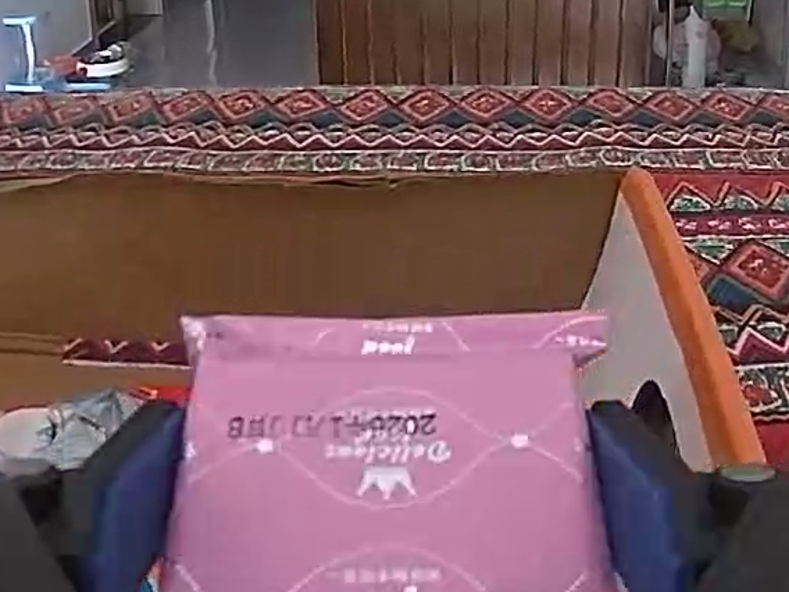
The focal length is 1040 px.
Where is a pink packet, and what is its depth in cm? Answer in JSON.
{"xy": [356, 339], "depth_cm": 14.2}
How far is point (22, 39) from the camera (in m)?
2.874
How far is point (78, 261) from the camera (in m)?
0.332
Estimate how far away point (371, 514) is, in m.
0.119
